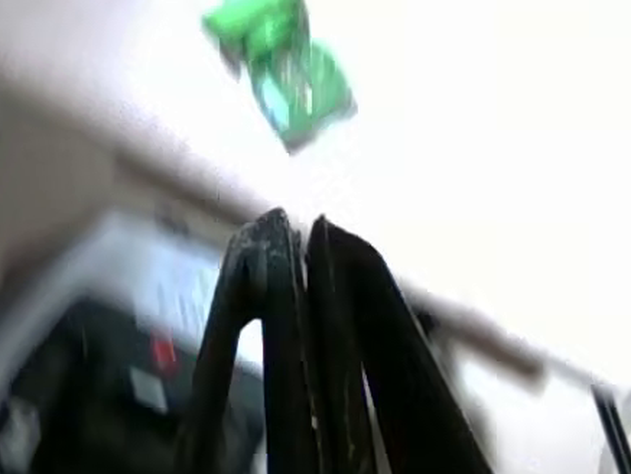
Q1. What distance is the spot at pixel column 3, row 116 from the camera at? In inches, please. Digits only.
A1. 50.4

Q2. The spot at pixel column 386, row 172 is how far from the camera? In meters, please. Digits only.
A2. 0.522

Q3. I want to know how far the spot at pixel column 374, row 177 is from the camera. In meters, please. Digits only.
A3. 0.522

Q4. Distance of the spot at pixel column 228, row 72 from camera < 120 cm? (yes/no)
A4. yes

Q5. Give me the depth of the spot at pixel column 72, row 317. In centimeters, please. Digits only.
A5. 113.5

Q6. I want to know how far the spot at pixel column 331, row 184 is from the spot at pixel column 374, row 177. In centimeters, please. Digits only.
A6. 2.4

